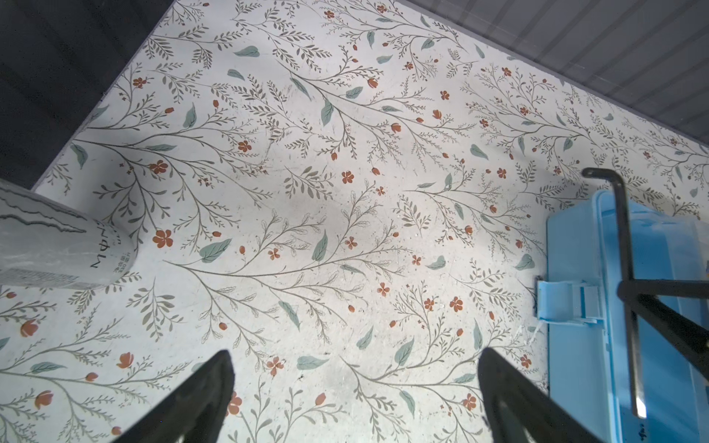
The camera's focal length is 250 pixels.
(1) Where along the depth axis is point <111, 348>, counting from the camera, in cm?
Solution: Approx. 22.2 cm
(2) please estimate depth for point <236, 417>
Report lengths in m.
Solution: Approx. 0.227 m
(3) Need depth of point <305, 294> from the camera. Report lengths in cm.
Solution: Approx. 26.9 cm
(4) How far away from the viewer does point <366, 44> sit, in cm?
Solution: Approx. 38.5 cm
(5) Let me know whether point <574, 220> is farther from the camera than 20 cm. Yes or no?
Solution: Yes
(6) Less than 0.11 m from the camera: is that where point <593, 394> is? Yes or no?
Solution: No
